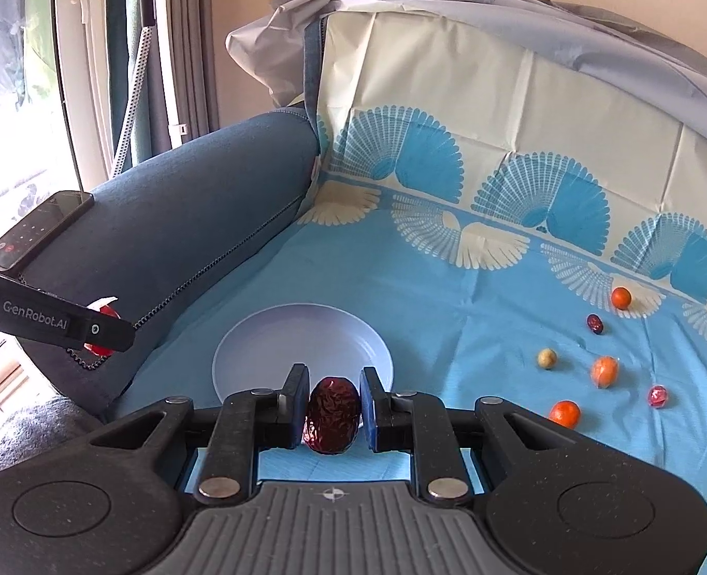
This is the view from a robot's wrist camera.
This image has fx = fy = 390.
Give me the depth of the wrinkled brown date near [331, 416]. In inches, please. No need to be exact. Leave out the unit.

5

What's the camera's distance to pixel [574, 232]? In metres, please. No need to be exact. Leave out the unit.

0.64

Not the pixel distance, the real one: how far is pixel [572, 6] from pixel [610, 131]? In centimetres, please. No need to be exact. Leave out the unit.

29

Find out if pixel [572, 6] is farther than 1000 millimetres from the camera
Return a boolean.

false

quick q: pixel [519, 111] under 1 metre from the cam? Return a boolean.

true

